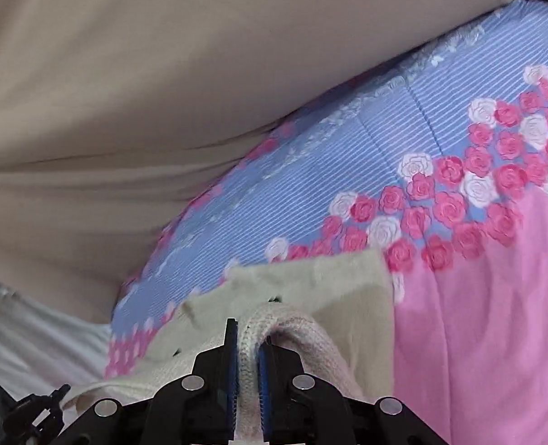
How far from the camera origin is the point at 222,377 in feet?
0.250

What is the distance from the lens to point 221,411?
0.062m

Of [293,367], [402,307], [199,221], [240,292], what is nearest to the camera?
[293,367]

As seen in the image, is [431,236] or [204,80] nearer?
[431,236]

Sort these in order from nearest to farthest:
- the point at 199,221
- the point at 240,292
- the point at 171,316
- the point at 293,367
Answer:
the point at 293,367 → the point at 240,292 → the point at 171,316 → the point at 199,221

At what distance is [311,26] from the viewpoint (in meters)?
0.239

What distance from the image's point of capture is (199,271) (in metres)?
0.450

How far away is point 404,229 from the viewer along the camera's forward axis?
22.4cm

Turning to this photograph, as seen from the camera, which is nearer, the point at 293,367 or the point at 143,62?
the point at 293,367

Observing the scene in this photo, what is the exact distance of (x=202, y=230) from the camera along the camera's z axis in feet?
1.649

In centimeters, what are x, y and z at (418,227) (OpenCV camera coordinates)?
(12.3, 0.1, 21.5)

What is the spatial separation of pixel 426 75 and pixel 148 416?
1.168ft

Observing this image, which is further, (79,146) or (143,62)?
(79,146)

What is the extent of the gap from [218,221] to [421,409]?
1.328 feet

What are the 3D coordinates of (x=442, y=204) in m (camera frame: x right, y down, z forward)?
(0.141, -0.019, 0.203)

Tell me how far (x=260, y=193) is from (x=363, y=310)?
23.8cm

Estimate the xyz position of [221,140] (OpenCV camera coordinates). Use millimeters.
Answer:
(-87, -141, 460)

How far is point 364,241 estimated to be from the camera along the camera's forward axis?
0.249 meters

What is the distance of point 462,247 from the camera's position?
18.0 centimetres

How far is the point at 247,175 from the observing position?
495 mm

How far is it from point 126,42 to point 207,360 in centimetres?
29.9

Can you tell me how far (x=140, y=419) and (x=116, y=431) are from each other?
0.010 meters

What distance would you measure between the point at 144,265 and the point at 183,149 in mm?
471
